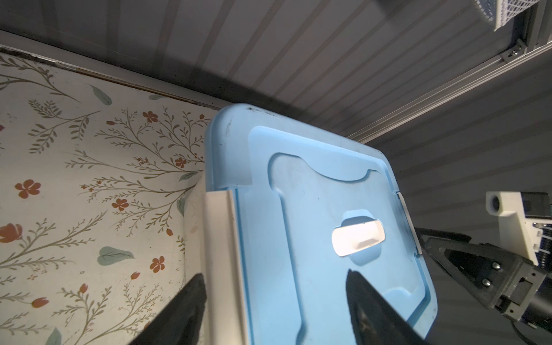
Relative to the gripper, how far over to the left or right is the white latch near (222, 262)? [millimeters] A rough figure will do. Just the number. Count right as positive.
-31
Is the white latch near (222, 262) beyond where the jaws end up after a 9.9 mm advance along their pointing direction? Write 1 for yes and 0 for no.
1
